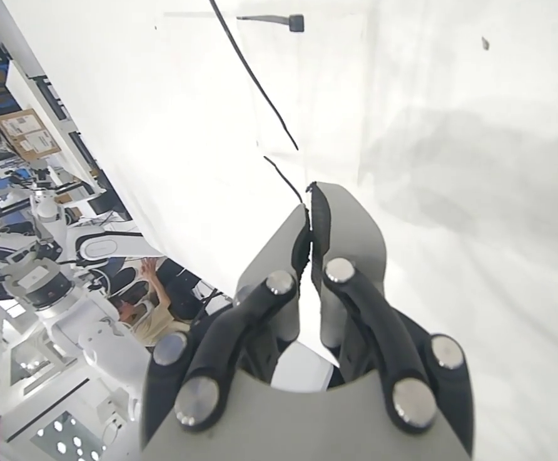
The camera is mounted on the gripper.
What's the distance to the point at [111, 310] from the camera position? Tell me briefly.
The point at [111, 310] sits about 65.6 centimeters away.
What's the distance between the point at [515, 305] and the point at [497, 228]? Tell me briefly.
Estimated: 4.5 centimeters.
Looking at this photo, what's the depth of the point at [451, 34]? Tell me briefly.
Approximately 9.0 centimeters.
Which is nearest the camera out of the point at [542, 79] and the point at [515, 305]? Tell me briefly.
The point at [542, 79] is closer to the camera.
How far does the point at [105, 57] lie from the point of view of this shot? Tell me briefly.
Roughly 33.2 centimeters.
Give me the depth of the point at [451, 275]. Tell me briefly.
It's roughly 14.9 centimeters from the lens.
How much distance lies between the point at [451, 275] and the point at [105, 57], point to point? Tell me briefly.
The distance is about 41.2 centimeters.
